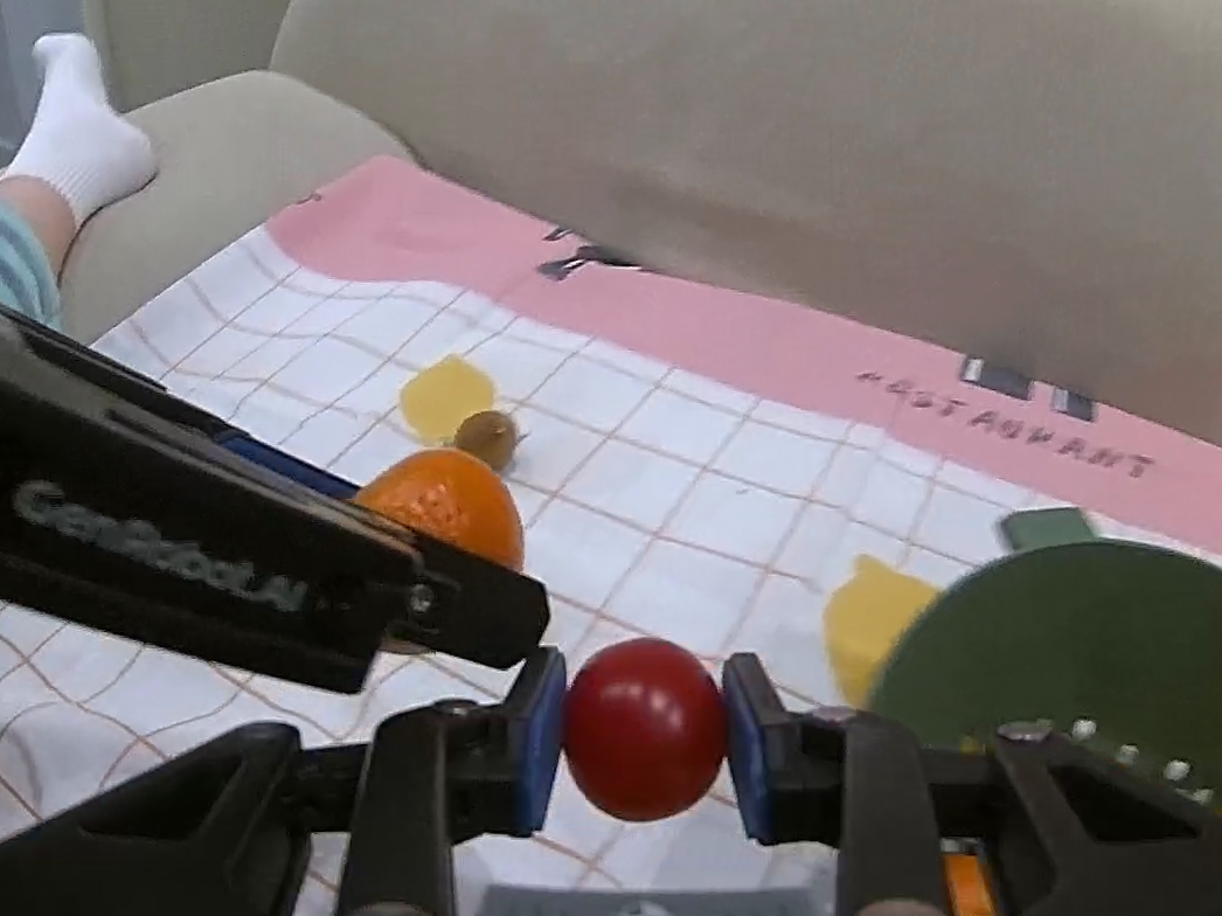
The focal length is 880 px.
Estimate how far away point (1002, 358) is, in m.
0.495
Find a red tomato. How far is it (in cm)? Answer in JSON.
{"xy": [644, 714], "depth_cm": 13.1}
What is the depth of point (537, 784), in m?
0.102
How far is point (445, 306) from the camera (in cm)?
48.1
